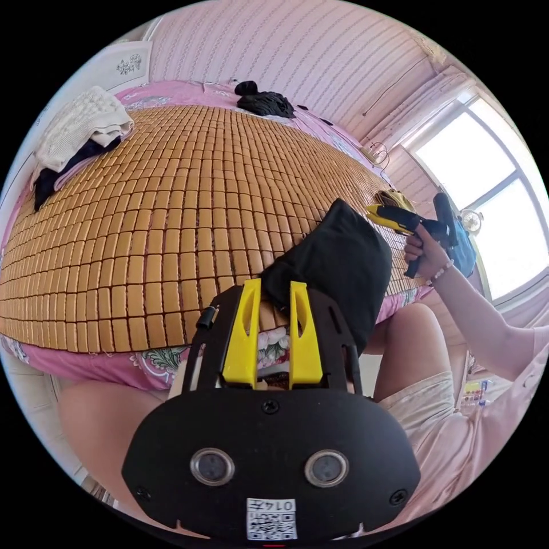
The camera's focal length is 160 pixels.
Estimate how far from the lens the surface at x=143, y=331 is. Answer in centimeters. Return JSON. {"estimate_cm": 14.3}
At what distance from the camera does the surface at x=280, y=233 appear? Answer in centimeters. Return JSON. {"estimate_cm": 28.0}
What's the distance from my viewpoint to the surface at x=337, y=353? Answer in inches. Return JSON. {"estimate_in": 2.7}
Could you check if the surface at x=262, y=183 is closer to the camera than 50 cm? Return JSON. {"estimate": true}
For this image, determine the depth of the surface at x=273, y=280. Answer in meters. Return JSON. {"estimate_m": 0.227}
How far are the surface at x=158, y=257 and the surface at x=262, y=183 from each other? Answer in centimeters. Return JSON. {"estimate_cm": 25.3}
